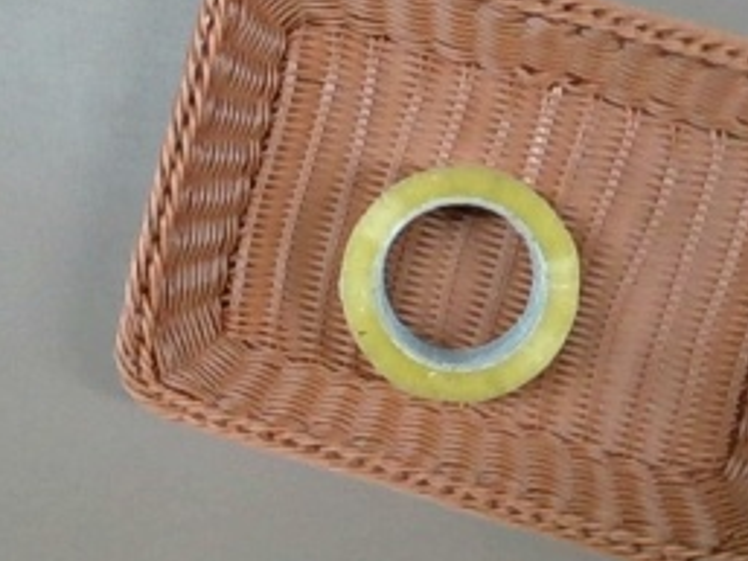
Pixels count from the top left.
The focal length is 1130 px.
Of the two objects, the brown basket at pixel 737,184 and the tape at pixel 435,373, the one that is longer in reality is the brown basket.
If the robot picked up the brown basket at pixel 737,184, it would carry it to the tape at pixel 435,373 by moving it to the left in the frame.
For the brown basket at pixel 737,184 versus the tape at pixel 435,373 in the camera frame, the vertical direction is up.
